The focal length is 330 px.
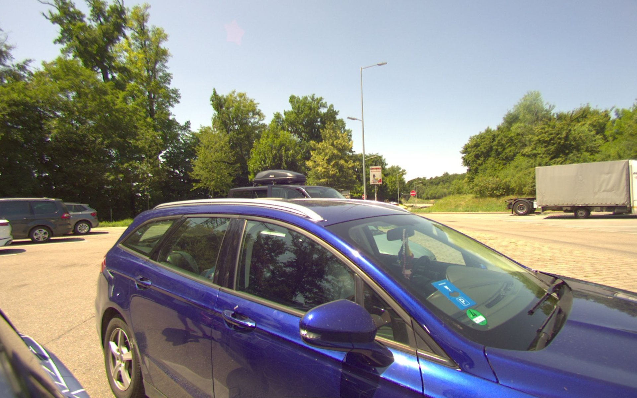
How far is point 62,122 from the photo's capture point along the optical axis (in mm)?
23735

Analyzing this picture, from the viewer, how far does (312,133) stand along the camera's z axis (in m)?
71.6

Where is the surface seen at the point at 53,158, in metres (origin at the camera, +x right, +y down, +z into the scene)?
(-19.62, -2.90, 24.95)

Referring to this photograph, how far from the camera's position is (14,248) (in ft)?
37.6

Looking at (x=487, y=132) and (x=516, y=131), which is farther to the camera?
(x=487, y=132)

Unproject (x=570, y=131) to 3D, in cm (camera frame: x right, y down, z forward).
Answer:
(2706, -676, 3486)

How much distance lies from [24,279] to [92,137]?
22168 millimetres

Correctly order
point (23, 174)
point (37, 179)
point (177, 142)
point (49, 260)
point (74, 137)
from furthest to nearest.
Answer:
1. point (177, 142)
2. point (37, 179)
3. point (74, 137)
4. point (23, 174)
5. point (49, 260)

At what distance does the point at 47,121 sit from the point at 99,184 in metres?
5.95

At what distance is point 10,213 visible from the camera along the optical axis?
1217cm

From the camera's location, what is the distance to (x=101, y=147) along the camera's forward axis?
80.8 ft

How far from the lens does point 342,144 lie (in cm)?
2401

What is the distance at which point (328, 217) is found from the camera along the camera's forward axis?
2.54 m

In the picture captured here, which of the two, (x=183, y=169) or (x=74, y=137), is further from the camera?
(x=183, y=169)

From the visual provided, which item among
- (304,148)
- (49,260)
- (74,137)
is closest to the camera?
(49,260)

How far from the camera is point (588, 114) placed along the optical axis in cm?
4075

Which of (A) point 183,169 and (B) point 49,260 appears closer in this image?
(B) point 49,260

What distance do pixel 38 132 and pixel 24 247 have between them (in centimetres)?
2013

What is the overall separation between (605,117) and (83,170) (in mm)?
52995

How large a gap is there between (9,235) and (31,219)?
2.45 metres

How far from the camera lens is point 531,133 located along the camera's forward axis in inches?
1699

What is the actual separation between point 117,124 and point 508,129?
49.9 m

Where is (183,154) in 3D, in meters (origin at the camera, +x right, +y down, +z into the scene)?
(-15.11, -4.90, 38.53)
